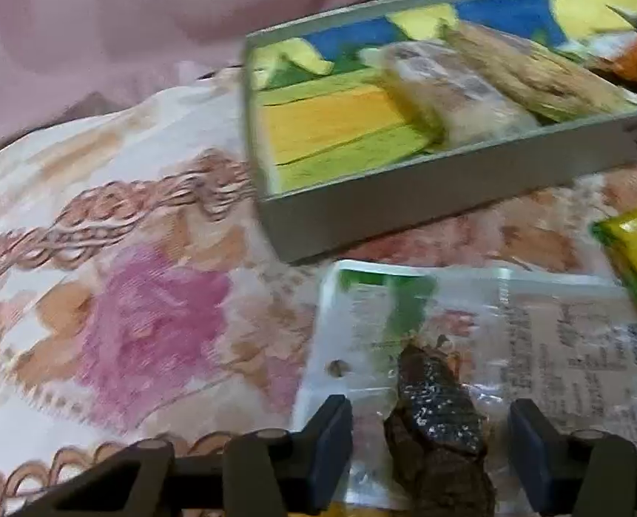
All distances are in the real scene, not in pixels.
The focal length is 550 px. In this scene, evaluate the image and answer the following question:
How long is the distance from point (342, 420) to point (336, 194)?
12.6 centimetres

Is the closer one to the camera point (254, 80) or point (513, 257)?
point (513, 257)

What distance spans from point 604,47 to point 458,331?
261mm

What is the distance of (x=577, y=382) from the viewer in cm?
16.5

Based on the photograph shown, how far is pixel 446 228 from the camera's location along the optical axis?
24.6 cm

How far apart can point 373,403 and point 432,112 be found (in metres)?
0.170

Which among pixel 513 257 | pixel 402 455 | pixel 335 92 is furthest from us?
pixel 335 92

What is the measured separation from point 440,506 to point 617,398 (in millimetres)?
80

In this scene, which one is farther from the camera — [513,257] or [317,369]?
[513,257]

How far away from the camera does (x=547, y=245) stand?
22.2cm

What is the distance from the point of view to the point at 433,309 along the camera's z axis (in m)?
0.197

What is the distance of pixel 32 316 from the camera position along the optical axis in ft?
0.802

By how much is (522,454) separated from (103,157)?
1.102 feet

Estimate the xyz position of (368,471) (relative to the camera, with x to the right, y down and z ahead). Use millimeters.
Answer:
(13, 60, 146)

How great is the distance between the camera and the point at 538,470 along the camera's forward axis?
9.6 cm

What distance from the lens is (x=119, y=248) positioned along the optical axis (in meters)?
0.262

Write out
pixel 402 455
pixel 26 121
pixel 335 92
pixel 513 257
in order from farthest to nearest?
pixel 26 121, pixel 335 92, pixel 513 257, pixel 402 455

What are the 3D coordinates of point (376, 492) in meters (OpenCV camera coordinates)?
(0.014, 0.064, 0.141)

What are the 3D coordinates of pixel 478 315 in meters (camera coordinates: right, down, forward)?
(0.057, 0.021, 0.191)

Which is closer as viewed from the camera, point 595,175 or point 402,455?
point 402,455

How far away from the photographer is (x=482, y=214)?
0.246 metres

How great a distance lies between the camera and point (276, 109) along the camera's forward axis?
37.4 centimetres

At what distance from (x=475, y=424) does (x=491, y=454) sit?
1.9 cm
